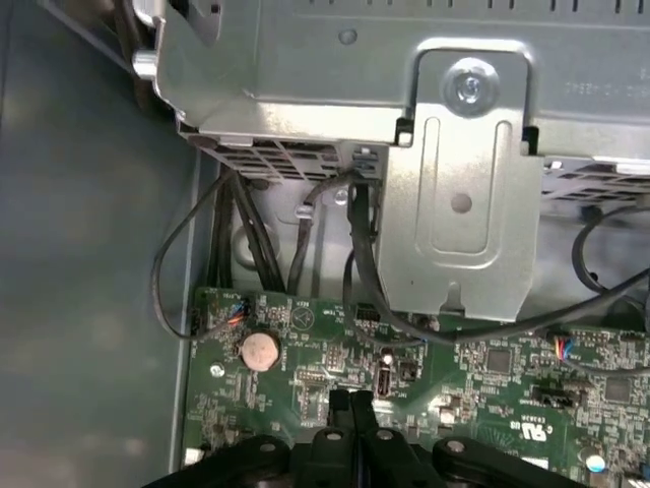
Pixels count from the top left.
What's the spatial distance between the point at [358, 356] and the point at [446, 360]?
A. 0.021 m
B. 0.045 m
B. 0.045 m
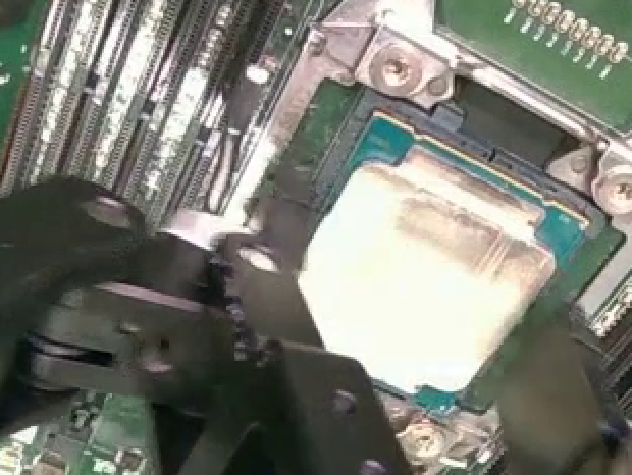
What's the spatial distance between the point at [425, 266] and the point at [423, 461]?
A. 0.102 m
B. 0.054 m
B. 0.054 m
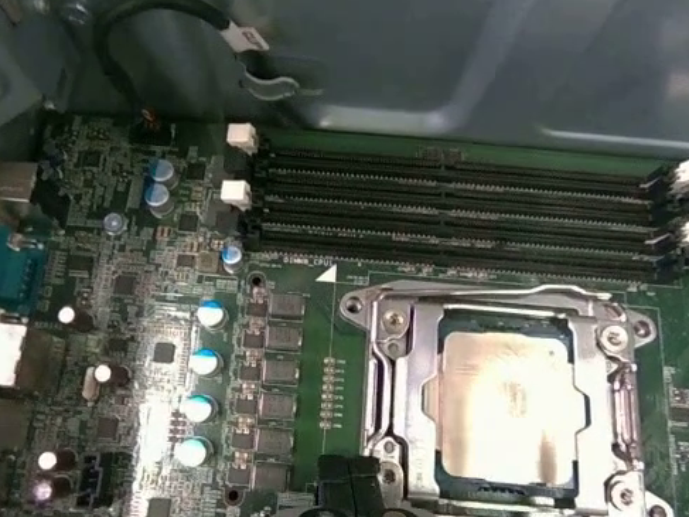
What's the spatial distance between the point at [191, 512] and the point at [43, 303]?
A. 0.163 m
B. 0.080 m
B. 0.080 m
